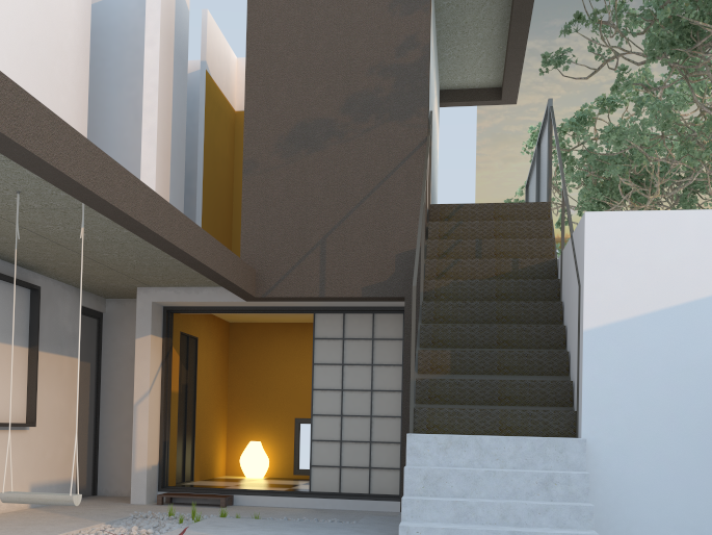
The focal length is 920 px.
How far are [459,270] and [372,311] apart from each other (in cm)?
151

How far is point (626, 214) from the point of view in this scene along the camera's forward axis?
6355 millimetres

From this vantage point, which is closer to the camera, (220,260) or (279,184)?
(220,260)

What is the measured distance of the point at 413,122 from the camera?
8856 millimetres

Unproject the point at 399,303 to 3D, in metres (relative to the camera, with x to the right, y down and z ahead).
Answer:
(0.42, 0.35, 9.02)

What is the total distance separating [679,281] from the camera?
624cm

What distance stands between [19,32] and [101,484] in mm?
4664

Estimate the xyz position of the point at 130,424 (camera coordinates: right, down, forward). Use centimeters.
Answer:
(-247, 170, 982)

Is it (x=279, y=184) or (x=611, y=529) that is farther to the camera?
(x=279, y=184)

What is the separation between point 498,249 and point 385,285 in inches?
42.3

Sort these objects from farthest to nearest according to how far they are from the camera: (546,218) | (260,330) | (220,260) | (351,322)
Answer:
(260,330)
(351,322)
(546,218)
(220,260)

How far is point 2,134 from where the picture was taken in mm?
3954

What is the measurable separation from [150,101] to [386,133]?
8.22 ft

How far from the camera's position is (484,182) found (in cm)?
2128

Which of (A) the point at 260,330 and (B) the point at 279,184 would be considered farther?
(A) the point at 260,330

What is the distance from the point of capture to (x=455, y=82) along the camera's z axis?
12276 millimetres

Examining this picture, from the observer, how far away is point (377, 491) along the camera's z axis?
9.06 meters

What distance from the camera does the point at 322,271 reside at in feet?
28.6

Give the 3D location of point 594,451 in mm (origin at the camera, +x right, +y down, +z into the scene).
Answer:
(1576, 1216, 6106)

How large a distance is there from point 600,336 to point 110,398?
226 inches

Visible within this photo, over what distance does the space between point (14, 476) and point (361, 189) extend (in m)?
4.12

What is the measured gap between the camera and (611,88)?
9.76m

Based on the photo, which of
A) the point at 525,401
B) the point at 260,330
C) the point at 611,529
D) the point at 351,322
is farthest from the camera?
the point at 260,330
